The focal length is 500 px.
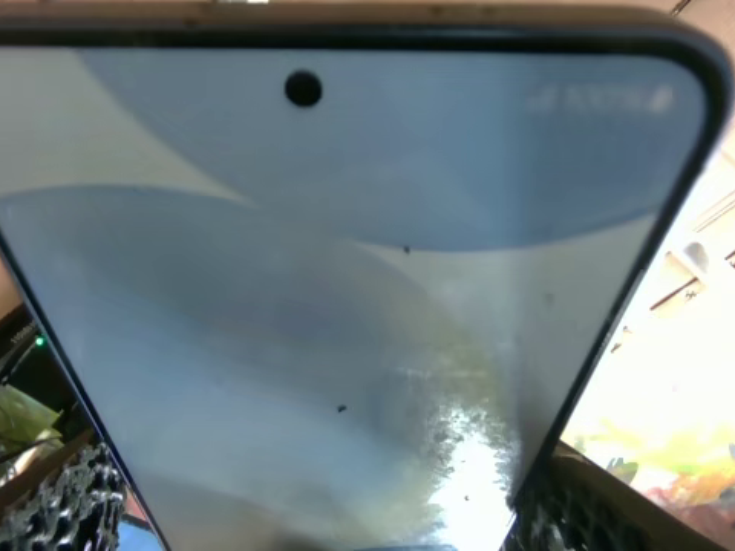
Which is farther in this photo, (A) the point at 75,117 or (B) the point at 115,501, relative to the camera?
(B) the point at 115,501

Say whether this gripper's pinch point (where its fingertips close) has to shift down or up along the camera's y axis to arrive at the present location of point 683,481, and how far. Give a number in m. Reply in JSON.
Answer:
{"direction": "down", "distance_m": 0.452}

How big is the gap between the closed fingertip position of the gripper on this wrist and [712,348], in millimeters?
1161

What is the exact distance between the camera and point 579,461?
0.079m

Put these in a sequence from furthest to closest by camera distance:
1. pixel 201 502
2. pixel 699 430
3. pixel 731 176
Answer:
pixel 699 430, pixel 731 176, pixel 201 502

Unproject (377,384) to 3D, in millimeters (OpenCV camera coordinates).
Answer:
(1, 17, 77)

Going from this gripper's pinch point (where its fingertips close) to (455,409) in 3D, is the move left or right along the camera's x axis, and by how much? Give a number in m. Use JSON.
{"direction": "right", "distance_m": 0.022}

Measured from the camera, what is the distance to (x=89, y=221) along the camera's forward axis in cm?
5.9

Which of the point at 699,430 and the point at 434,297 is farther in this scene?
the point at 699,430

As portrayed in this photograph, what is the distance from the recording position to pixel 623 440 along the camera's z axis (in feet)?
3.868

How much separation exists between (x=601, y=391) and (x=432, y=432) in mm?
1164

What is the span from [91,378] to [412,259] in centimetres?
5.3

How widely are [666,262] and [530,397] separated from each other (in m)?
1.013

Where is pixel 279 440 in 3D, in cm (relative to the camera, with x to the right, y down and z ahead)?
(-1.5, 2.8, 8.5)

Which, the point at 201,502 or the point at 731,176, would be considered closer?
the point at 201,502

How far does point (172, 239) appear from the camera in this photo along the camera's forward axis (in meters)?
0.061

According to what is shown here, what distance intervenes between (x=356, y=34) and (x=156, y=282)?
0.040 m

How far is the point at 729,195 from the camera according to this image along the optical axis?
0.870m

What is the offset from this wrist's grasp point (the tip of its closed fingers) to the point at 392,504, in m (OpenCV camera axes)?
(0.013, 0.010, 0.001)

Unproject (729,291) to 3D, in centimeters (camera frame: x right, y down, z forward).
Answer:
(66.4, 3.0, 95.9)

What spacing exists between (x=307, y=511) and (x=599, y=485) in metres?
0.055

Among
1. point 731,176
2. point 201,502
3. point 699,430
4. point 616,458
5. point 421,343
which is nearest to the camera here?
point 421,343

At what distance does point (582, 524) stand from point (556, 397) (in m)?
0.018

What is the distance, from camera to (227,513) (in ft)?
0.320

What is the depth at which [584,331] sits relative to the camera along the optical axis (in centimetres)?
6.8

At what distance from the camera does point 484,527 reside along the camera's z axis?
0.096 meters

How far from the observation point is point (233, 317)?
0.225ft
